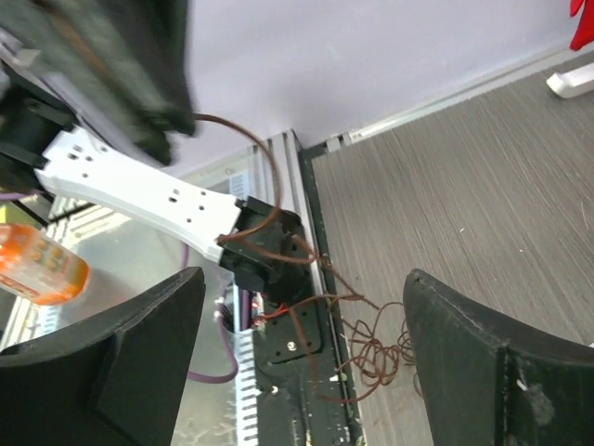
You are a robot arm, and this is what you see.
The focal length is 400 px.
deeper of the point at (380, 301) and the point at (147, 302) = the point at (380, 301)
sensor-to-point at (196, 362) distance = 52.1 cm
distance from the point at (477, 19) to the point at (581, 133) = 24.3 cm
the point at (581, 133) depth = 48.9 cm
distance from the point at (455, 301) to the point at (548, 269) = 38.3 cm
farther object (the point at (548, 269) | the point at (477, 19)) = the point at (477, 19)
camera depth of the point at (455, 301) = 10.4 cm
